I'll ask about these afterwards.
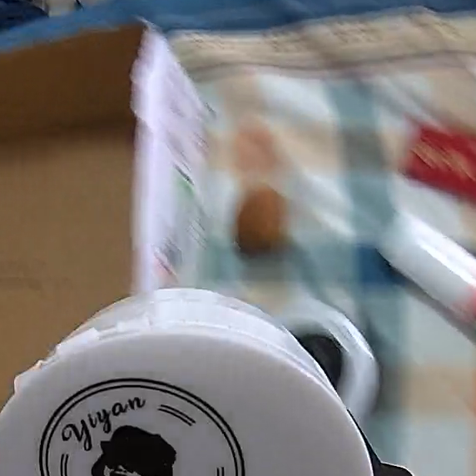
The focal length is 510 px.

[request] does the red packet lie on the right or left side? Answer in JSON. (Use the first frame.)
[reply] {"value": "right"}
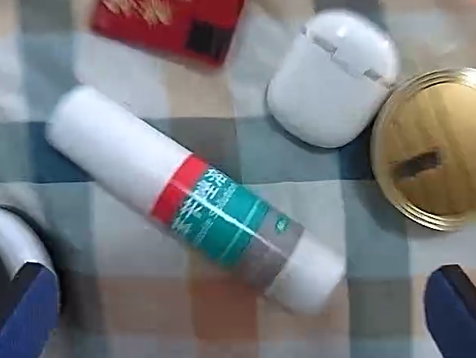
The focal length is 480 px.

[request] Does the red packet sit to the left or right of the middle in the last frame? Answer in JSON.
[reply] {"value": "left"}
